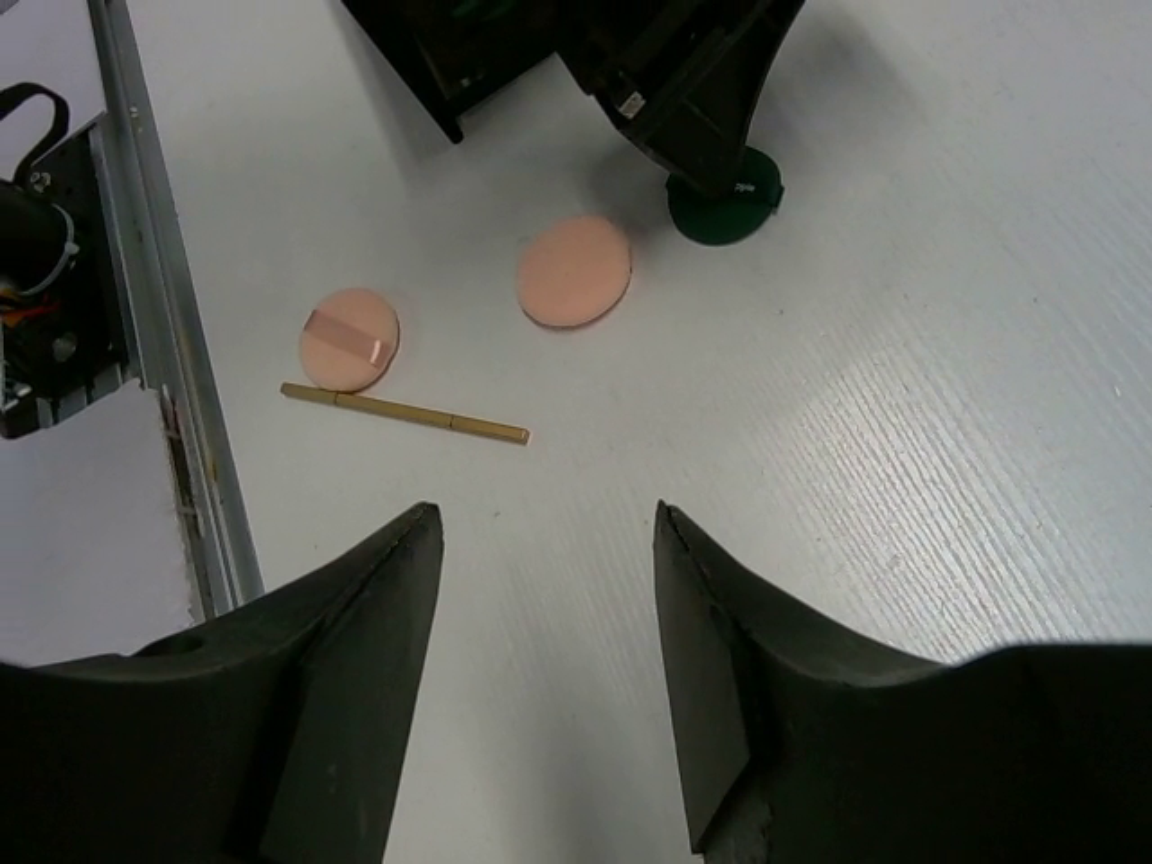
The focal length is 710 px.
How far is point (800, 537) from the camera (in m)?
0.286
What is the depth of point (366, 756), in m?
0.097
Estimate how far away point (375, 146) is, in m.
0.422
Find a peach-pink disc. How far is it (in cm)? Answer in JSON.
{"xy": [573, 274], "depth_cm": 34.6}
